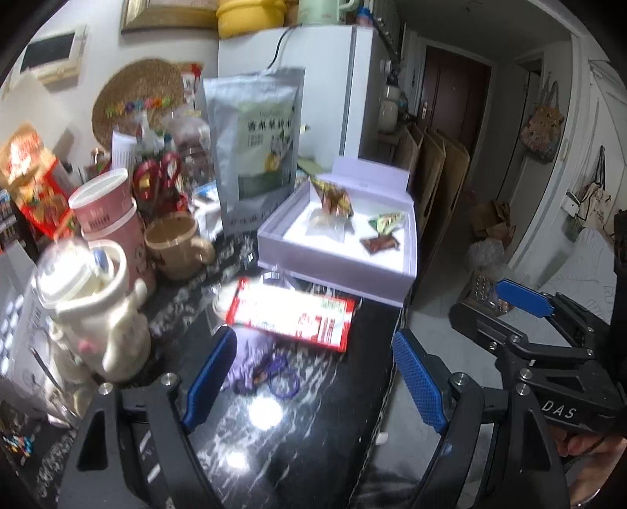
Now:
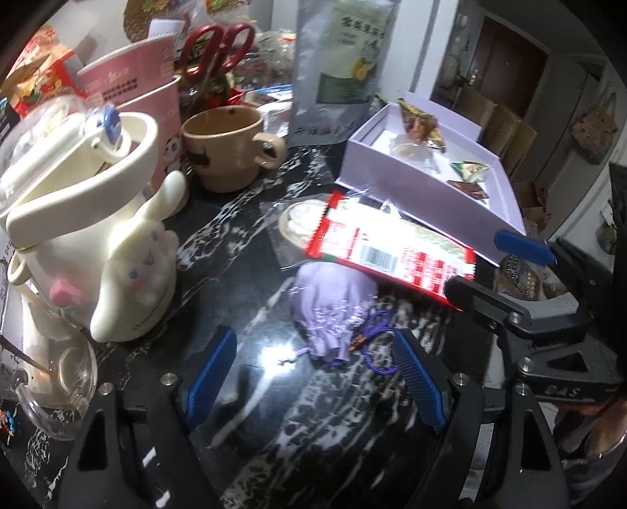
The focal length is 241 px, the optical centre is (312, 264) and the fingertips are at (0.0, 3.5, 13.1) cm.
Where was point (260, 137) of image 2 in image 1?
[196, 242]
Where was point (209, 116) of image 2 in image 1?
[163, 223]
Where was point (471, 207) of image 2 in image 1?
[357, 267]
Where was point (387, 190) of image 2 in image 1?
[293, 265]
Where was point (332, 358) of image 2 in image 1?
[242, 386]
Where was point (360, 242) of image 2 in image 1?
[257, 312]
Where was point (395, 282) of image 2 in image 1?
[283, 336]
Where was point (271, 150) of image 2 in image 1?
[203, 252]
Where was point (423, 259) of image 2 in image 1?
[305, 318]
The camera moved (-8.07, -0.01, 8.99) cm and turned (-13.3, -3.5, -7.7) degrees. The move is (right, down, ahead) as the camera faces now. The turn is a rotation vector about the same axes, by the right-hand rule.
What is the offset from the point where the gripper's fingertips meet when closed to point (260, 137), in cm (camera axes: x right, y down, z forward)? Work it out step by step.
Match in image 1: (196, 242)
Lens distortion: too large to triangulate
Estimated depth ~ 19.4 cm
Right of the camera ~ -4.7 cm
Down from the camera ~ -11.6 cm
Offset = (right, down, depth) - fingertips = (-4.7, -11.6, 19.4) - (0.0, 3.5, 13.1) = (-4.7, -15.1, 6.3) cm
Is that point where the fingertips would close? no
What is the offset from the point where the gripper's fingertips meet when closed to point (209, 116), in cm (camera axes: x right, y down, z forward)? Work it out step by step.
Match in image 1: (163, 223)
Lens distortion: too large to triangulate
Estimated depth ~ 21.2 cm
Right of the camera ~ -11.4 cm
Down from the camera ~ -16.5 cm
Offset = (right, down, depth) - fingertips = (-11.4, -16.5, 21.2) - (0.0, 3.5, 13.1) = (-11.4, -20.0, 8.1) cm
Is that point where the fingertips would close? no
